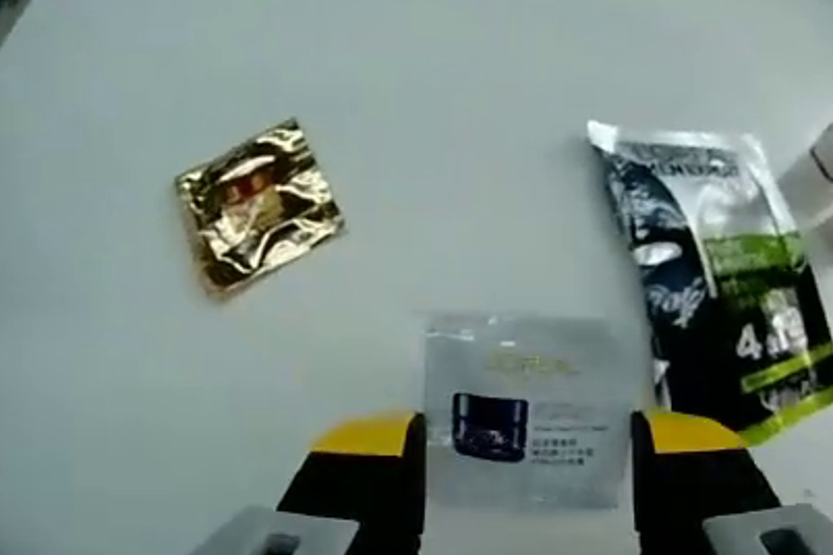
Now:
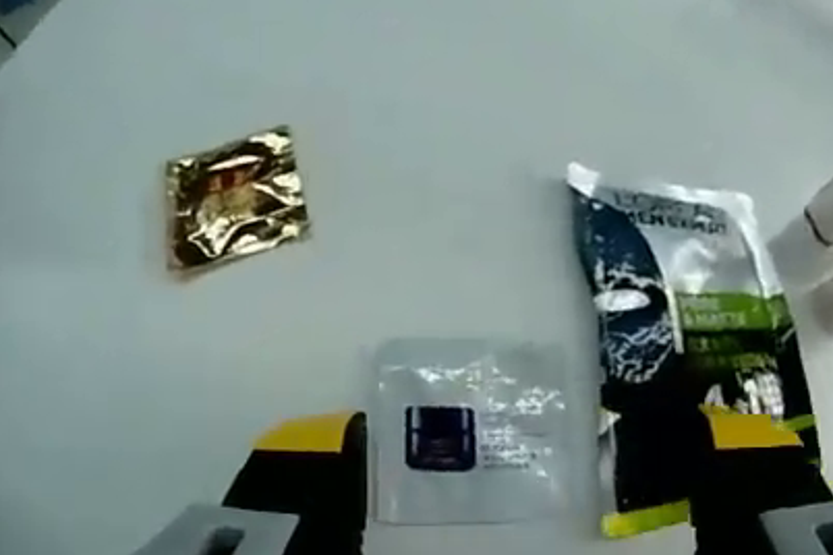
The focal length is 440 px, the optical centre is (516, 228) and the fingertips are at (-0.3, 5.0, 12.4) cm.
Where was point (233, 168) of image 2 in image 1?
[247, 175]
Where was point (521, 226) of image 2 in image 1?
[550, 191]
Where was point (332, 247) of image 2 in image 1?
[368, 239]
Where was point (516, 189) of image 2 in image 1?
[539, 155]
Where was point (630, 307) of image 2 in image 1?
[665, 258]
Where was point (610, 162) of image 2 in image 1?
[623, 115]
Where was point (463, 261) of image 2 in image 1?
[501, 235]
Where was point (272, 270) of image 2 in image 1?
[312, 273]
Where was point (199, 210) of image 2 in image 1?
[223, 224]
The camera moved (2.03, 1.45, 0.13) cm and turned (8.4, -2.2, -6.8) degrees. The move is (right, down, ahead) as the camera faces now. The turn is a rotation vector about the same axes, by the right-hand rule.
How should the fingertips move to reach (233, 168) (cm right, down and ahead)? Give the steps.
Same point in image 1: (247, 175)
Lens distortion: too large to triangulate
Depth ~ 16.2 cm
Right of the camera ~ -12.4 cm
Down from the camera ~ -2.6 cm
Offset = (right, down, depth) - fingertips = (-12.4, -2.6, 16.2) - (-0.3, 5.0, 12.4) = (-12.1, -7.6, 3.8) cm
Between the fingers? no
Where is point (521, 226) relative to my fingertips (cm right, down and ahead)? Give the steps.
Same point in image 1: (550, 191)
Lens distortion: small
With the camera's turn undone = (550, 191) rotated by (-8.4, 2.2, 6.8) degrees = (567, 261)
Disparity in x = 567 - 521 = 46 px
Pixels from centre = 567 - 516 = 51 px
Depth = (focal length * move right - pixels from centre * move ahead) / disparity = (440 * 2.03 - 51 * 0.13) / 46 = (893.2 - 6.63) / 46 = 886.57 / 46 = 19.3 cm
Right of the camera = (x - centre x) * depth / focal length = (521 - 516) * 19.3 / 440 = 0.2 cm
Down from the camera = (y - centre y) * depth / focal length = (226 - 228) * 19.3 / 440 = -0.1 cm
Offset = (right, down, depth) - fingertips = (0.2, -0.1, 19.3) - (-0.3, 5.0, 12.4) = (0.5, -5.1, 6.9) cm
Between the fingers? no
